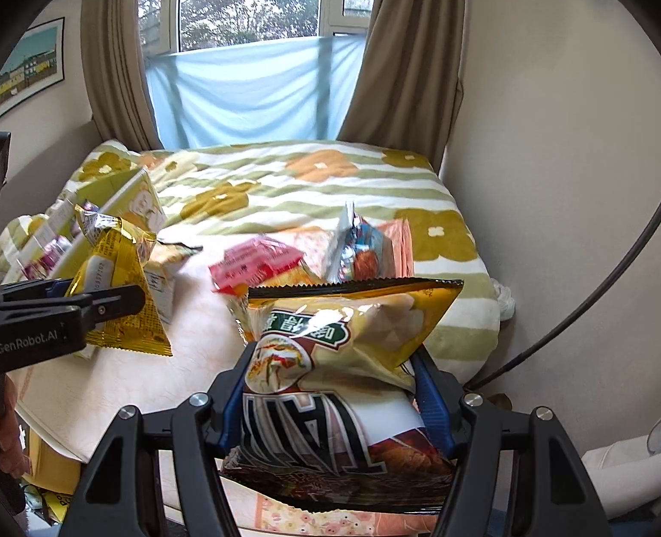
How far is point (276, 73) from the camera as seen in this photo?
1157mm

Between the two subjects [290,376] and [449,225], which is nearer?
[290,376]

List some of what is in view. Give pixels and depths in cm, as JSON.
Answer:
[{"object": "yellow chip bag", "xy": [346, 357], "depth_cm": 8.6}]

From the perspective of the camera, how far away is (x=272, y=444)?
7.2 centimetres

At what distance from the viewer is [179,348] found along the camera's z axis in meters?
0.273

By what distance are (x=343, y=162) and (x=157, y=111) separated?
4.265 ft

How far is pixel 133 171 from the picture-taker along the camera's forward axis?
1.166 ft

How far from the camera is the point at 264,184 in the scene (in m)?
0.909

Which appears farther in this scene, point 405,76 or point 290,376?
point 405,76

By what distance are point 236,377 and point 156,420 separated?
0.118 feet

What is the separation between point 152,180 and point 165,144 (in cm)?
63.0

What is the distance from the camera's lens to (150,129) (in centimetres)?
119.9

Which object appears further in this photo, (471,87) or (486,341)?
(471,87)

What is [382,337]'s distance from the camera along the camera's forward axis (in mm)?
92

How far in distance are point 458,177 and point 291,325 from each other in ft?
4.070

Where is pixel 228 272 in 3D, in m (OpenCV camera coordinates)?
(-0.115, 0.004, 0.282)

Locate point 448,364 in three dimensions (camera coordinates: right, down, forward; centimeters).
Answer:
(26.0, 20.7, 50.8)

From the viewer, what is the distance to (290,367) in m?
0.085
